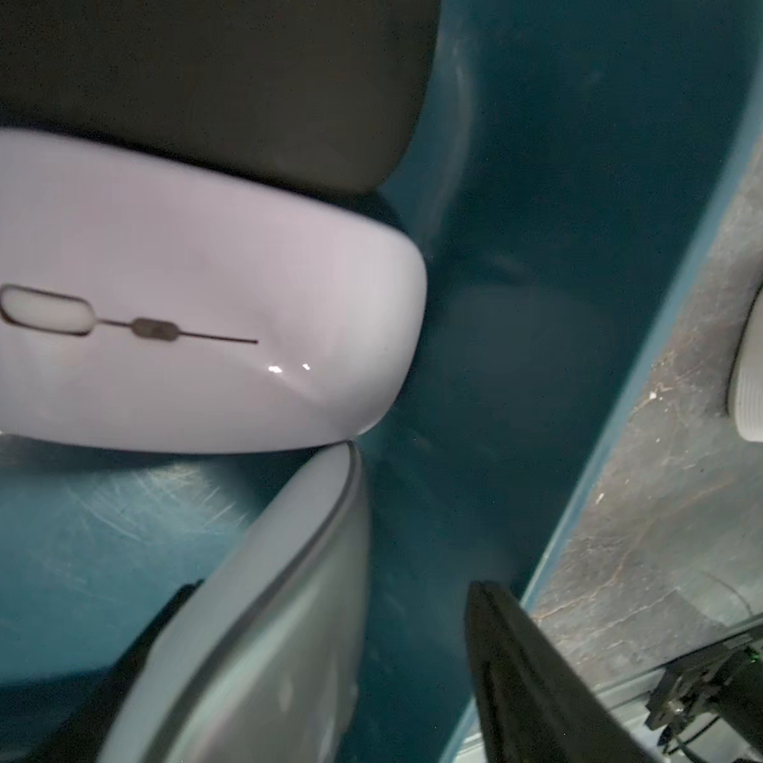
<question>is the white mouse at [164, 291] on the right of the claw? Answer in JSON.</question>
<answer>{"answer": false}</answer>
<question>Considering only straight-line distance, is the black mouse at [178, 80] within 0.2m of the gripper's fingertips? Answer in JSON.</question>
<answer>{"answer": true}</answer>
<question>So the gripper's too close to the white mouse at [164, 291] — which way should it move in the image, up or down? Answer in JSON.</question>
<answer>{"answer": "down"}</answer>
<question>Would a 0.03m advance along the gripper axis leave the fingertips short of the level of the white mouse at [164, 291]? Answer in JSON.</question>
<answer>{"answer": false}</answer>
